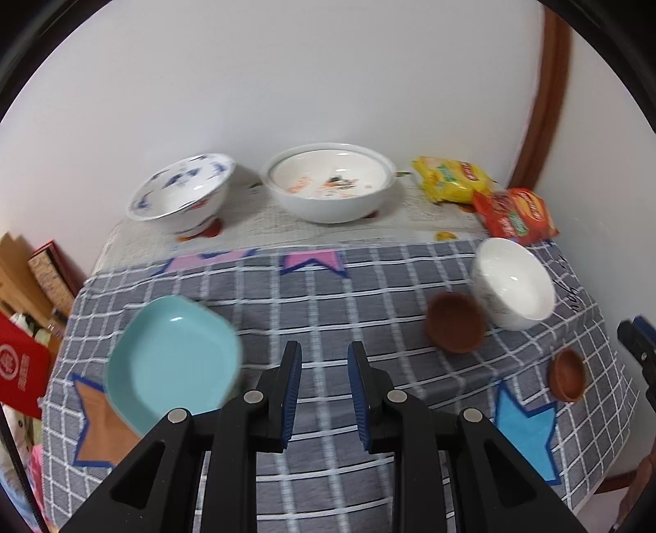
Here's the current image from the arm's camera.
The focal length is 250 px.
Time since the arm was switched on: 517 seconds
[request] Find the real distance, not the image one, between point (214, 130) and the checked tablecloth near (328, 287). (in metres)
[reply] roughly 0.345 metres
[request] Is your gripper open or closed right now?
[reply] Open
[request] Point (214, 130) is how far from the camera (metres)?
[reply] roughly 0.355 metres
[request] Need the camera-distance difference: the checked tablecloth near (328, 287) minus the teal plate near (171, 365). (in metres)
[reply] roughly 0.075 metres
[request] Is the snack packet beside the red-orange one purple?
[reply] No, it's yellow
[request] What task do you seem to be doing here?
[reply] Handling or sorting tableware
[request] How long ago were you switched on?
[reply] I was switched on 517 seconds ago.
[request] So how far is point (225, 316) from point (388, 218) (metres)?
[reply] roughly 0.276 metres
